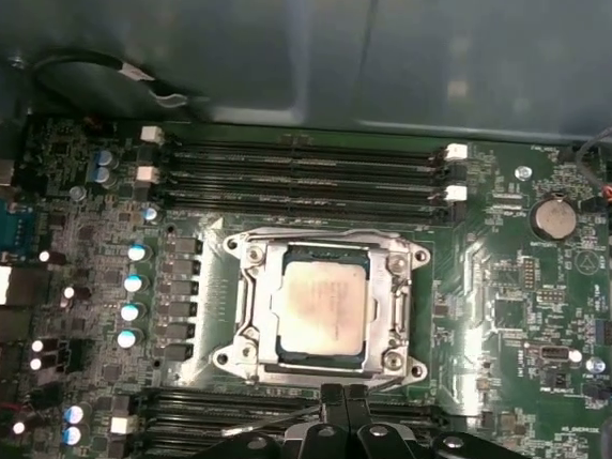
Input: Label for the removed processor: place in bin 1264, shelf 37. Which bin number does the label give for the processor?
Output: Bin 1264
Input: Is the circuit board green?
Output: Yes, it's green.
Input: Of the point at 490,26 and the point at 307,272, which sits deeper in the scene?
Output: The point at 307,272.
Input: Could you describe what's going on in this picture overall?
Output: A camera looks down on a green computer motherboard inside a metal case, with a processor held in a silver socket frame in the middle. Long black memory slots run above and below the processor, and small components cover the rest of the board. The tips of a black gripper reach in from the bottom edge.
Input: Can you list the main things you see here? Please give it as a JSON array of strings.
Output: ["green circuit board", "processor in a metal socket frame", "black memory slots", "round coin cell battery", "capacitors", "black cable", "metal case wall", "black gripper"]
Input: Estimate the distance between the camera and the point seen at 399,300. I need it in cm.
Output: 20.1 cm.
